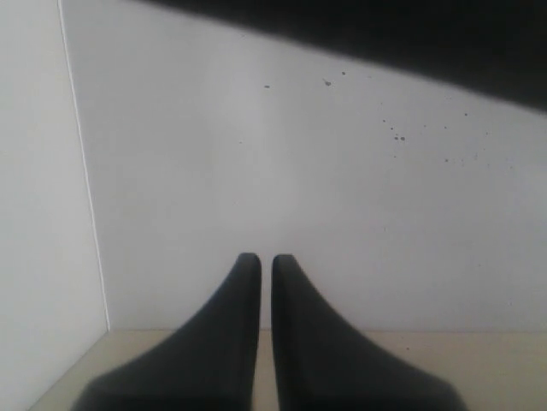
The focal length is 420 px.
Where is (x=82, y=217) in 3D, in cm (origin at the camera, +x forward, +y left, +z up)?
(72.9, 32.6, -5.2)

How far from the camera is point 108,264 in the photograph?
0.77 m

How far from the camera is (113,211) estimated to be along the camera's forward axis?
75.0 centimetres

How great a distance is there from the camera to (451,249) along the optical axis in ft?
2.24

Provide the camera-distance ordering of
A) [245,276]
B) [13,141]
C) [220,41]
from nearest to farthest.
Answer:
1. [245,276]
2. [13,141]
3. [220,41]

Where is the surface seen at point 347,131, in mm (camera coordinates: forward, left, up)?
(677, -122, 89)

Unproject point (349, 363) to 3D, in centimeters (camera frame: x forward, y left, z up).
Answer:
(6.4, -1.2, -2.7)

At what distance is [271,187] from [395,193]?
202mm

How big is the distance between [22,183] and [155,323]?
0.34 metres

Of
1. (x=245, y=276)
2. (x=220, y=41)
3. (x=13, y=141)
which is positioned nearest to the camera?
(x=245, y=276)

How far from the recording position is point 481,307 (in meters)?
0.69

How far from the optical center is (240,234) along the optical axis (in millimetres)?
725

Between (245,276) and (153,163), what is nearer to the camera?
(245,276)

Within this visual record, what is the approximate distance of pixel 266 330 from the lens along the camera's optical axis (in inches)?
4.27

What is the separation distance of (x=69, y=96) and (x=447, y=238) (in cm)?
66.3

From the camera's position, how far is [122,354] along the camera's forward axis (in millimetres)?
705

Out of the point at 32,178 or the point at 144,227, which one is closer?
the point at 32,178

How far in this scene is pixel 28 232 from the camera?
1.957 feet

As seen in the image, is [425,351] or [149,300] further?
[149,300]

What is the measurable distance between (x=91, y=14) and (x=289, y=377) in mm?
767

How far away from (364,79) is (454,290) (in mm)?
371

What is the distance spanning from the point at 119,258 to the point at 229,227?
214 mm

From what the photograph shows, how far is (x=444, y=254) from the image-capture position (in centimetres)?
68.4
